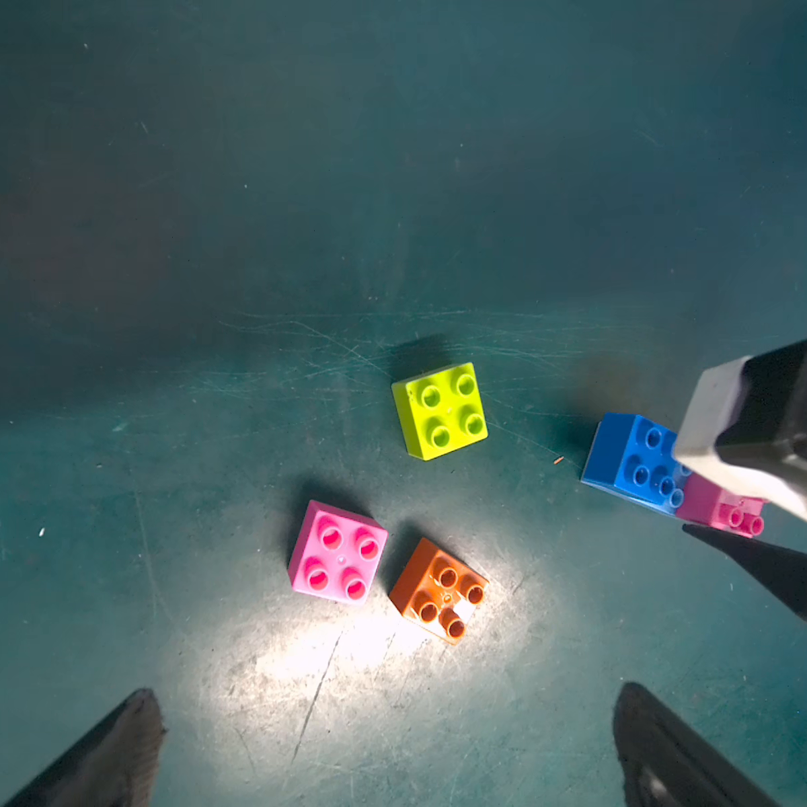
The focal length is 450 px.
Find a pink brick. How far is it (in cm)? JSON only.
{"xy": [339, 552], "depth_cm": 18.1}
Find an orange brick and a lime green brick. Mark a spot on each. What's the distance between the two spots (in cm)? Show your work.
Orange brick: at (437, 590), depth ≈ 19.6 cm
Lime green brick: at (440, 409), depth ≈ 18.7 cm
Offset across the image ≈ 7.3 cm
Depth offset = 19.6 - 18.7 = 0.9 cm
Total distance = √(offset across the image² + depth offset²) = √(7.3² + 0.9²) = 7.4 cm
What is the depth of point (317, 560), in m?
0.18
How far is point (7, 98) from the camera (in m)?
0.15
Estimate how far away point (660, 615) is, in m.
0.26
